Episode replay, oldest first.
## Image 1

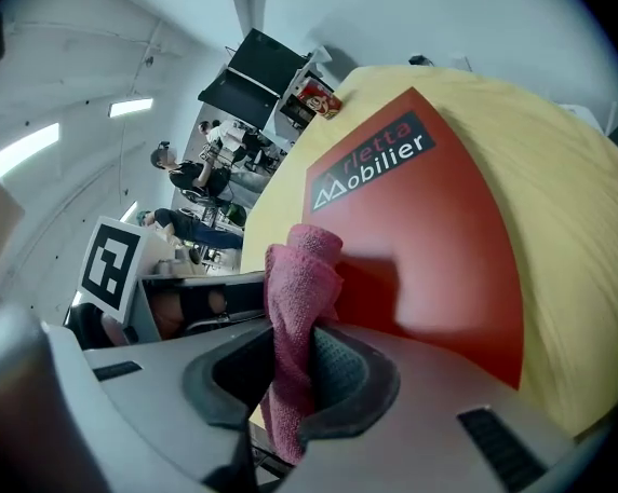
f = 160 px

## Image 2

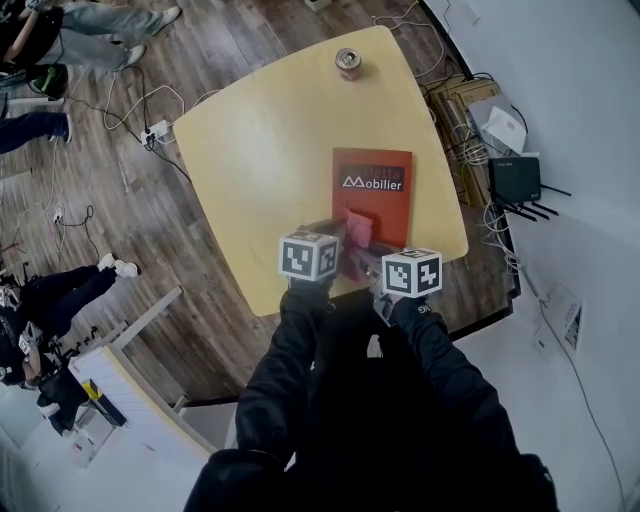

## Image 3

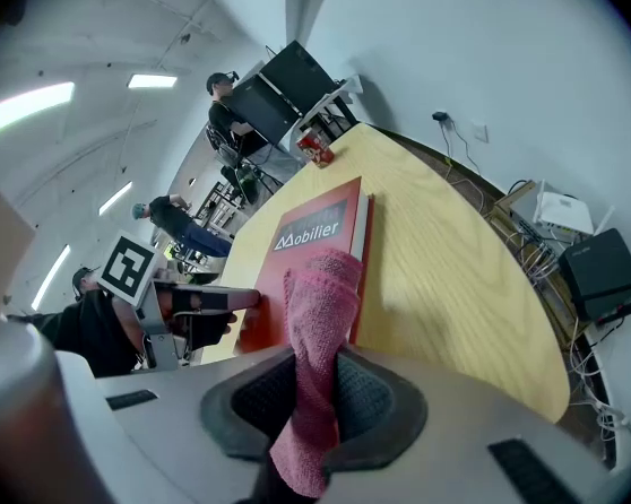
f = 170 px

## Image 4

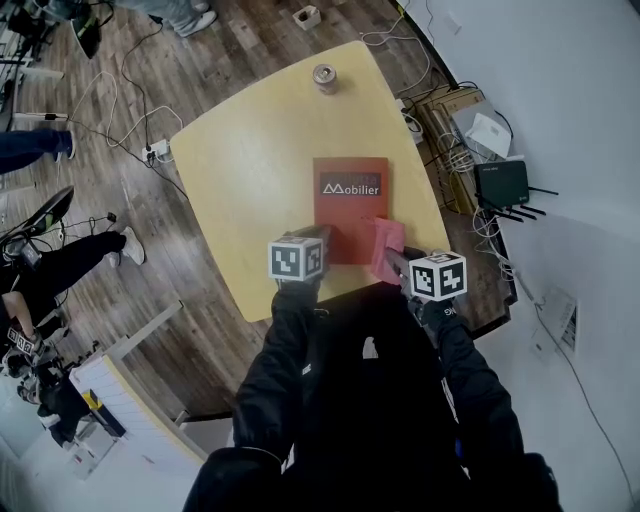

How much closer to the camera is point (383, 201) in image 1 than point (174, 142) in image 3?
125.9 inches

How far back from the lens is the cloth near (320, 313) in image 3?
3.7 inches

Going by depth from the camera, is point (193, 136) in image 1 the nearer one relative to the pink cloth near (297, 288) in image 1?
no

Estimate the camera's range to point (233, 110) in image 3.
32.6 inches

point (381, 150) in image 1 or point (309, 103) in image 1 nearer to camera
point (381, 150) in image 1

